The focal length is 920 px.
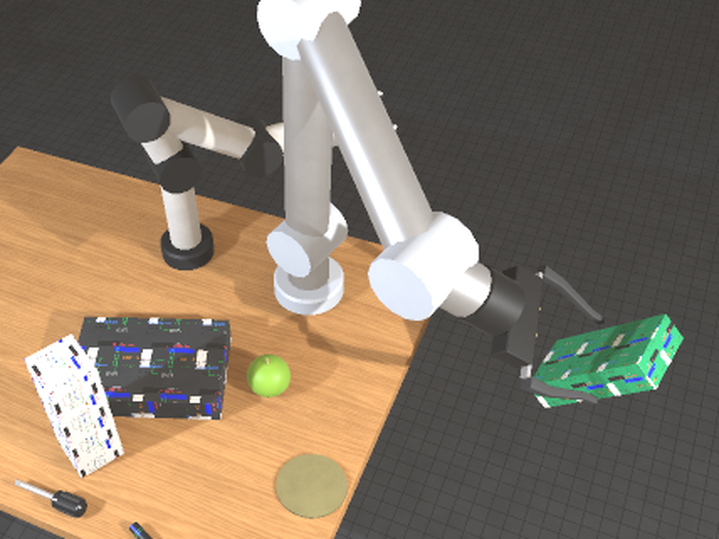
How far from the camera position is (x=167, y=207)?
142.5cm

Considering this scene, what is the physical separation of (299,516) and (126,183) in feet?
2.418

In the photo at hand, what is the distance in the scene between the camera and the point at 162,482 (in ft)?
4.038

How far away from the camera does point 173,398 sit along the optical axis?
127.5 cm

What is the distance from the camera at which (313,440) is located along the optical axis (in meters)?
1.285

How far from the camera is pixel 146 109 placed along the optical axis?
125.2cm

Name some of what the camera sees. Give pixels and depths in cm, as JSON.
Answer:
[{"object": "box", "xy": [610, 360], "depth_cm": 112.6}, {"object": "coaster", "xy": [311, 486], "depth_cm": 123.2}, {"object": "screwdriver", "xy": [59, 499], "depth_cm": 118.0}]

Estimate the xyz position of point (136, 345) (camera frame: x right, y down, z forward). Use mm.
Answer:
(-331, 112, 1338)

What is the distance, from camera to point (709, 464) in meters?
2.031

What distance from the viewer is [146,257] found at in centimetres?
151.9

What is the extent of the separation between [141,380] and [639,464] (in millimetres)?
1181

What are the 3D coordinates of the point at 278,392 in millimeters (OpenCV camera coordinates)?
(-117, 174, 1306)

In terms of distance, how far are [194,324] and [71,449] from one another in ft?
0.912

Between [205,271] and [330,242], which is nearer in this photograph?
[330,242]

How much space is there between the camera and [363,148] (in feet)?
3.383

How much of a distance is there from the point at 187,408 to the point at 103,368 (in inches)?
5.59
